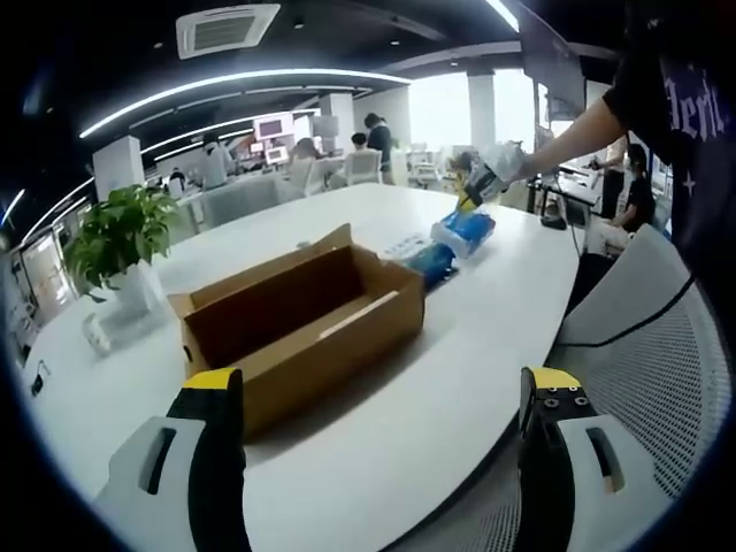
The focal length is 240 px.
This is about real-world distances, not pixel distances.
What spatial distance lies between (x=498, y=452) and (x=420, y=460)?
0.079m

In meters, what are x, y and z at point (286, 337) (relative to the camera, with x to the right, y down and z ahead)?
(-0.136, 0.104, 0.334)

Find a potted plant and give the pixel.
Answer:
[115, 236]

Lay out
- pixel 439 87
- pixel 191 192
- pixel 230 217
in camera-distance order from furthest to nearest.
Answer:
pixel 439 87 > pixel 191 192 > pixel 230 217

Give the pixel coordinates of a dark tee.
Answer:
(679,104)

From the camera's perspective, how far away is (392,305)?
0.875 feet

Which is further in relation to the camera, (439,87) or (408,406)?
(439,87)

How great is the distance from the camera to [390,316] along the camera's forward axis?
27.2 centimetres

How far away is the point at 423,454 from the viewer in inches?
7.11

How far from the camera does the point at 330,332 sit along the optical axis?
0.219 meters

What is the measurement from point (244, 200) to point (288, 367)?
3.760 ft

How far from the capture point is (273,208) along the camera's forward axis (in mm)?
1055

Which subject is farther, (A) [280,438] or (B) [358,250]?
(B) [358,250]

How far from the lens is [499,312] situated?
0.350 metres

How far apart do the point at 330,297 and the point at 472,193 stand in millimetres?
352

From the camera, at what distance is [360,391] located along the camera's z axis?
25.5 cm

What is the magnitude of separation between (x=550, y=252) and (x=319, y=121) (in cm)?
396.9

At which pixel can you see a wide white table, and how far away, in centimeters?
(483, 346), 29.6 centimeters

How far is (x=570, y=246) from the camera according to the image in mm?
526

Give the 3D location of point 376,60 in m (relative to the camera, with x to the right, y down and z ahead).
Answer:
(-0.036, -4.378, 3.768)
